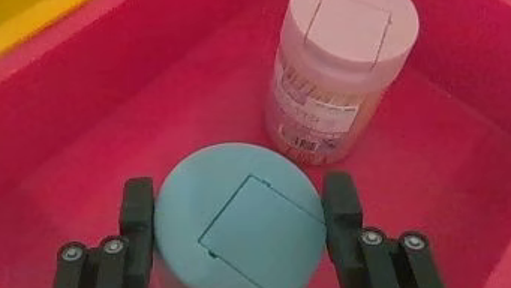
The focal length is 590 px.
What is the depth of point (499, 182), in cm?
26.9
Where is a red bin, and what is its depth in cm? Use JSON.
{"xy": [182, 68], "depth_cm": 29.4}
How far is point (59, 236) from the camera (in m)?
0.240
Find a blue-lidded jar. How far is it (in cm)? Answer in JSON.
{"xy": [240, 236], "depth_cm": 15.2}
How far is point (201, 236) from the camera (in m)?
0.152
